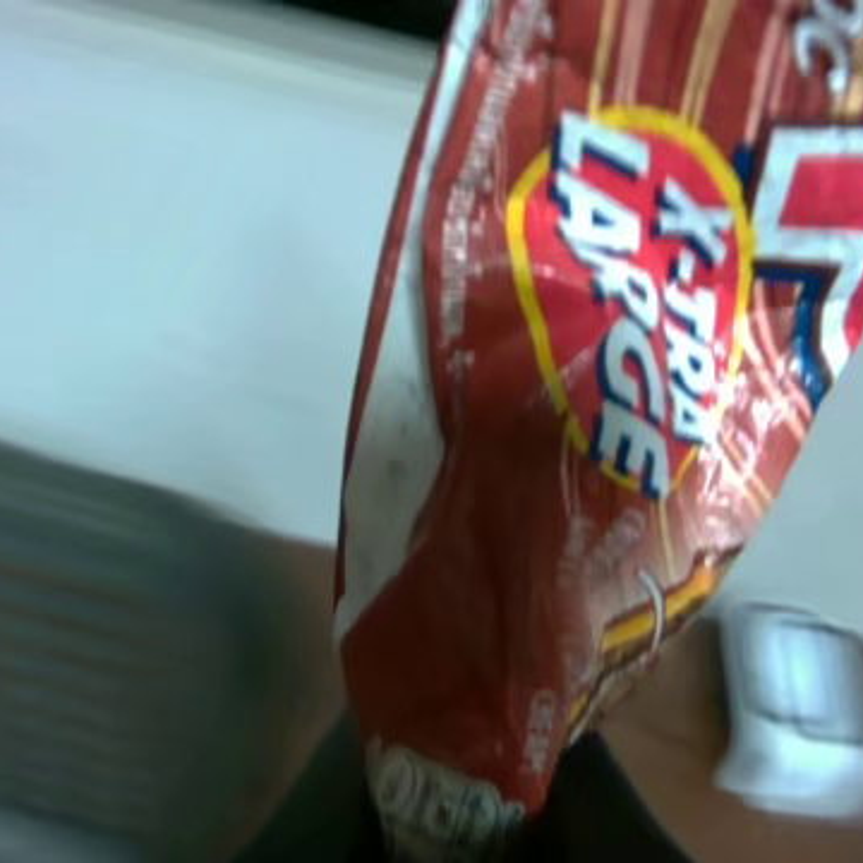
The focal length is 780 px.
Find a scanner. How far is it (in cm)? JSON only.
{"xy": [799, 710], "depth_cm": 52.2}
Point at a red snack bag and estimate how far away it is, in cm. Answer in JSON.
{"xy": [557, 411], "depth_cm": 7.0}
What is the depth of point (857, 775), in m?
0.504
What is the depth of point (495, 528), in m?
0.071
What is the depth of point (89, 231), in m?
0.463
